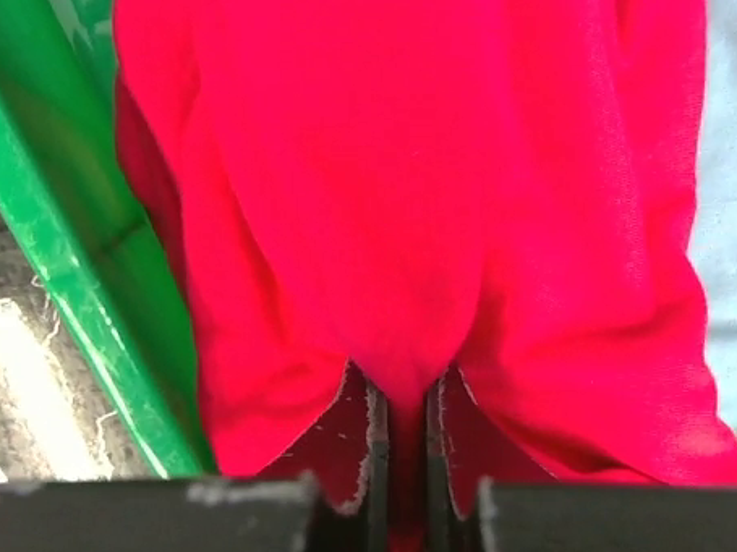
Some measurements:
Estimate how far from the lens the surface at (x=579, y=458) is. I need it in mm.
approx. 140 mm
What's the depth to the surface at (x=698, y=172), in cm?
approx. 17.2 cm
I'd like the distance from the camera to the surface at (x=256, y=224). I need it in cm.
approx. 13.1 cm
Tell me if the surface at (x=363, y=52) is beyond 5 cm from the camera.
yep
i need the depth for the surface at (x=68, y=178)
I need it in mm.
approx. 151 mm
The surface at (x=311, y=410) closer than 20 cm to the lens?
yep
